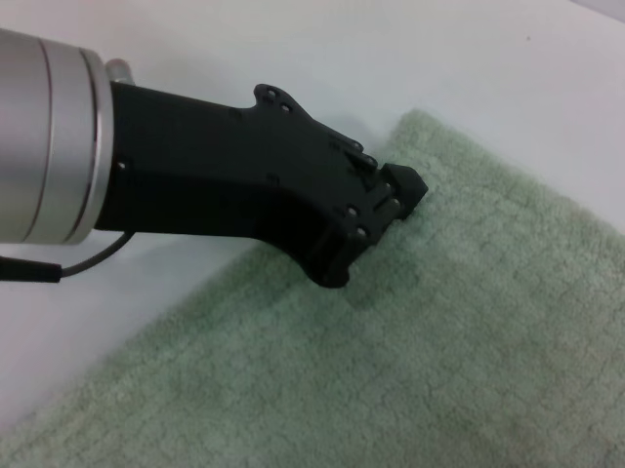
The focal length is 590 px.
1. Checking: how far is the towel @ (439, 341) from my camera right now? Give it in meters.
0.23 meters
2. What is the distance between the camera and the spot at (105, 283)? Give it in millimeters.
260 millimeters
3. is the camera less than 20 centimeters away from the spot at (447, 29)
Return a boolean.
False
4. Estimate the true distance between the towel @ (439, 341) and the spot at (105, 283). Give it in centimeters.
14 centimeters
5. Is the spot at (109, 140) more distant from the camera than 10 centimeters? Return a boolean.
True
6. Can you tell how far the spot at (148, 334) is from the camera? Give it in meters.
0.24 meters
